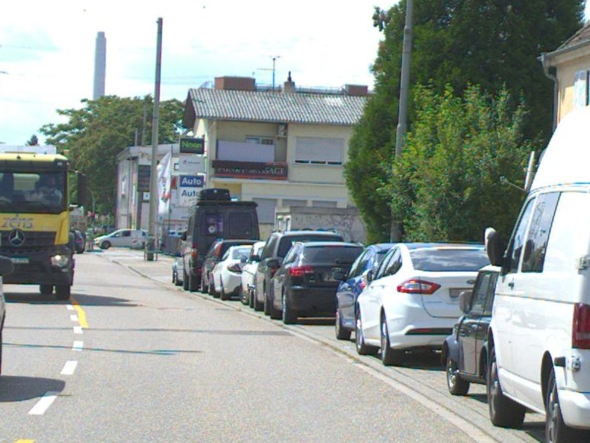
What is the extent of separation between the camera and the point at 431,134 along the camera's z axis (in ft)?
248

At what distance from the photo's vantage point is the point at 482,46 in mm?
78729

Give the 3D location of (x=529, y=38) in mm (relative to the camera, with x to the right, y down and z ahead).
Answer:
(7242, -5616, 78946)

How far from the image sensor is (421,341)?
97.1 ft

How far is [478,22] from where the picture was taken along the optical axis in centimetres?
7860

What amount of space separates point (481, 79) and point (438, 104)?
1.55m

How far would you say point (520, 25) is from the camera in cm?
7868

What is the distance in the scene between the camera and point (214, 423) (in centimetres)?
1982

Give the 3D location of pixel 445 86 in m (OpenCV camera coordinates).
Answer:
(4.46, -3.97, 75.60)

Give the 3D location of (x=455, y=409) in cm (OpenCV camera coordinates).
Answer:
(140, 162, 2224)

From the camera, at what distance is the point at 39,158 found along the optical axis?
55473mm

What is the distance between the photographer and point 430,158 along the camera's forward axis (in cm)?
7463

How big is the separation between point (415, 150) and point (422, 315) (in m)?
49.2

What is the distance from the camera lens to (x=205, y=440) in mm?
18425
